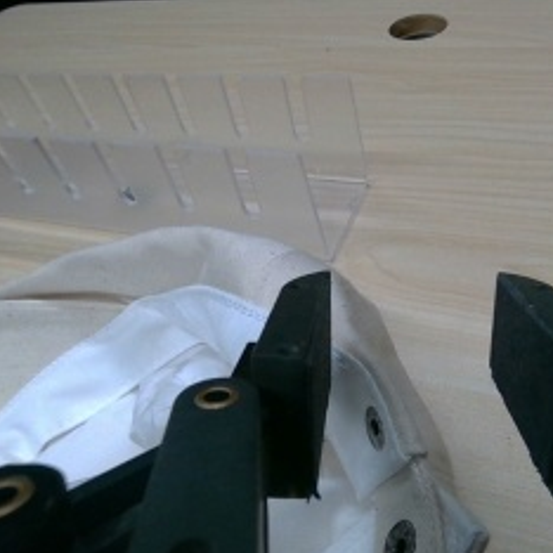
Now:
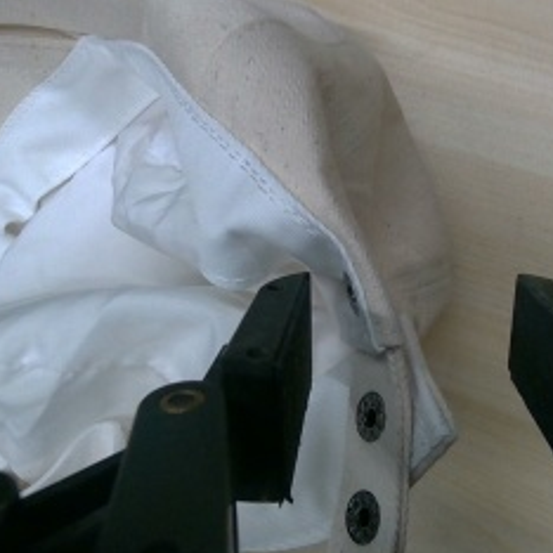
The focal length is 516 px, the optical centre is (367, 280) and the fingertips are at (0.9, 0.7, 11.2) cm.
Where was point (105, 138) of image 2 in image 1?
[127, 386]
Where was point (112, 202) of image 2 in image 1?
[130, 427]
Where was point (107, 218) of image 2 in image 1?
[121, 444]
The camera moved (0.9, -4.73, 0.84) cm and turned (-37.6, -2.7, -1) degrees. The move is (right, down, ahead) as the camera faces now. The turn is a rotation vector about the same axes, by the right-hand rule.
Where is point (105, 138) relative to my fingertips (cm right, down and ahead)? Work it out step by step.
Same point in image 1: (127, 386)
Lens distortion: small
With the camera's turn undone = (127, 386) rotated by (37.6, 2.7, 1) degrees = (138, 25)
Parallax in y = 25 − 138 = -113 px
Pixels from centre = 25 − 280 = -255 px
Depth = (focal length × move down − pixels from centre × move ahead) ÷ parallax = (516 × (-4.73) − (-255) × 0.84) ÷ (-113) = (-2440.68 − (-214.2)) ÷ (-113) = -2226.48 ÷ (-113) = 19.7 cm
Right of the camera = (x − centre x) × depth ÷ focal length = (105 − 367) × 19.7 ÷ 516 = -10.0 cm
Down from the camera = (y − centre y) × depth ÷ focal length = (138 − 280) × 19.7 ÷ 516 = -5.4 cm
From the fingertips = (right, down, depth) − fingertips = (-10.0, -5.4, 19.7) − (0.9, 0.7, 11.2) = (-10.9, -6.1, 8.5) cm
Between the fingers? no
